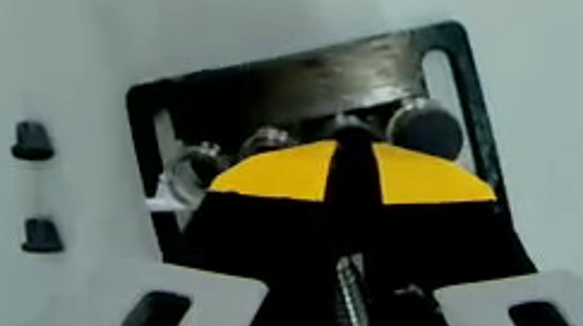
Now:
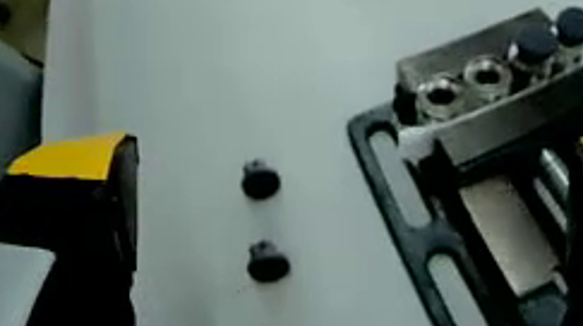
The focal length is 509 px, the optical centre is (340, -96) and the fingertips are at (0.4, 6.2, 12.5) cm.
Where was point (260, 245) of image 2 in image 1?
[30, 220]
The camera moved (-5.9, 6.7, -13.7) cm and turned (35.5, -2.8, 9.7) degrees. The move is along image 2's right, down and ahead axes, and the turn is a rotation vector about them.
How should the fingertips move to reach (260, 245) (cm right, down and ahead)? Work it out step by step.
Same point in image 1: (30, 220)
Lens distortion: too large to triangulate
Depth by eye ≈ 18.6 cm
Right of the camera ≈ -3.5 cm
Down from the camera ≈ 15.1 cm
Offset = (right, down, depth) - fingertips = (-3.5, 15.1, 18.6) - (0.4, 6.2, 12.5) = (-3.9, 8.9, 6.1) cm
Between the fingers? no
